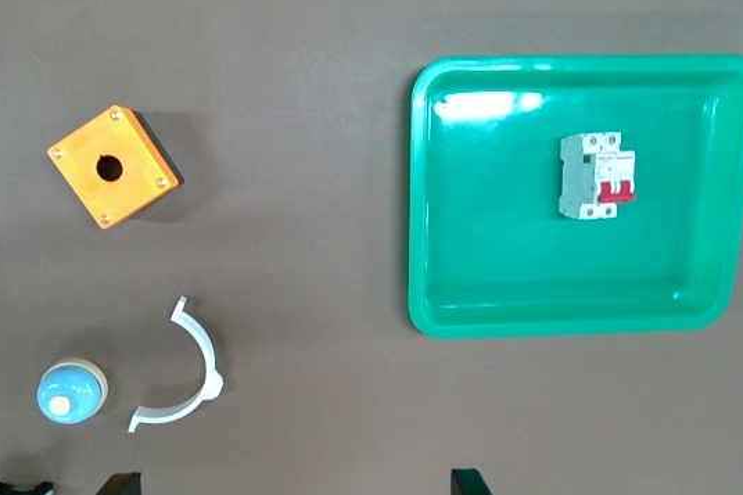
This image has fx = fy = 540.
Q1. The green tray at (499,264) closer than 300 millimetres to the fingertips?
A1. No.

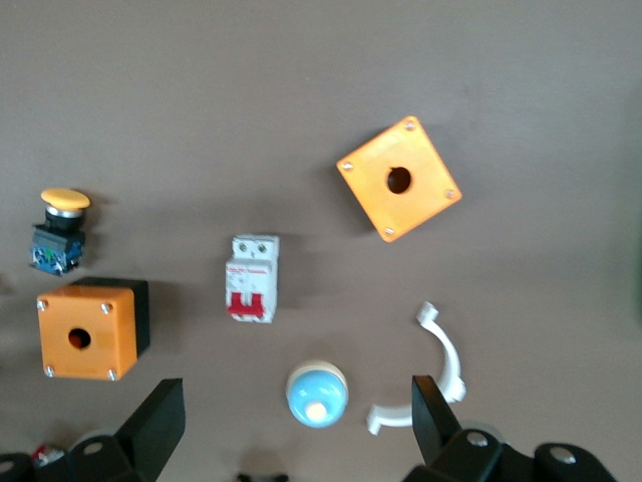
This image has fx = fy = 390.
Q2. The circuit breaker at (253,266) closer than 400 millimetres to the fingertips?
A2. Yes.

